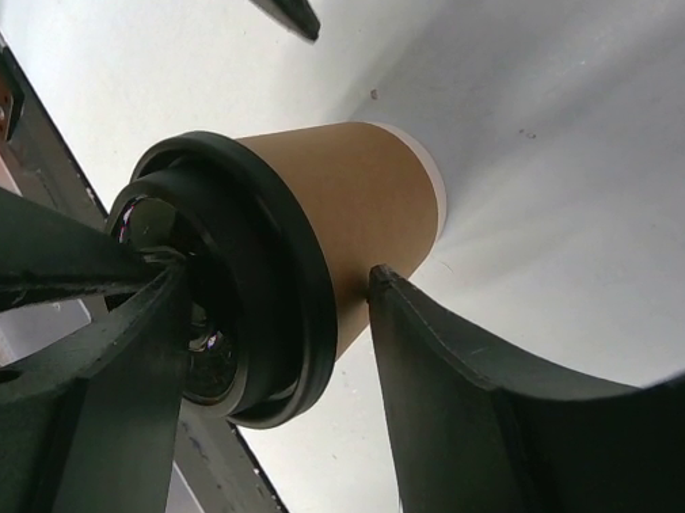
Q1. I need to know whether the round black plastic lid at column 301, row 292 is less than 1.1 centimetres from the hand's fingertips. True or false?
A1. False

